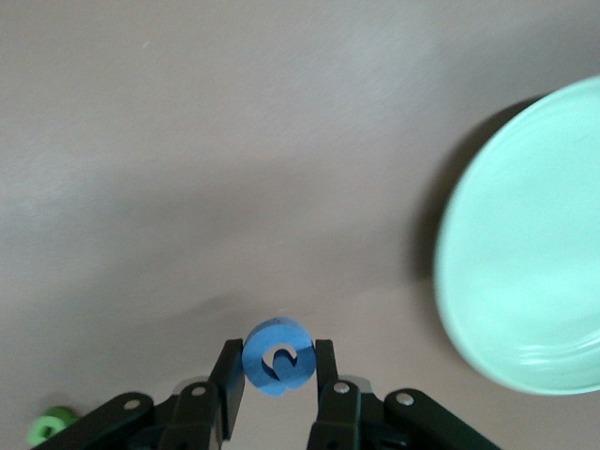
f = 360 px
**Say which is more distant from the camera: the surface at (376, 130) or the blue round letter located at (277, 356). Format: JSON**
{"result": "surface at (376, 130)"}

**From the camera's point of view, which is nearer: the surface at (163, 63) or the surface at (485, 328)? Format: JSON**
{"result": "surface at (163, 63)"}

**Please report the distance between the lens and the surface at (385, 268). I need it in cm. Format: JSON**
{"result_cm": 23.7}

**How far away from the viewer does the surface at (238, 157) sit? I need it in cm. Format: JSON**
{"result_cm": 21.4}

